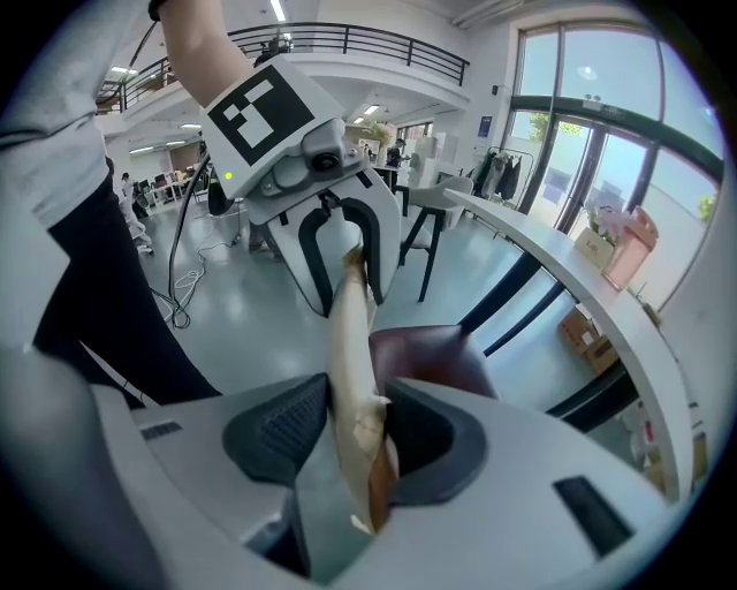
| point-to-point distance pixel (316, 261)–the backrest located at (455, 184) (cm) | 115.6 |
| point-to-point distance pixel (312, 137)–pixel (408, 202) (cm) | 125.0 |
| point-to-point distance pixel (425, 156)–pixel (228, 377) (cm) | 564.6 |
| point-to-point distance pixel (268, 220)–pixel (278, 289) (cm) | 114.6 |
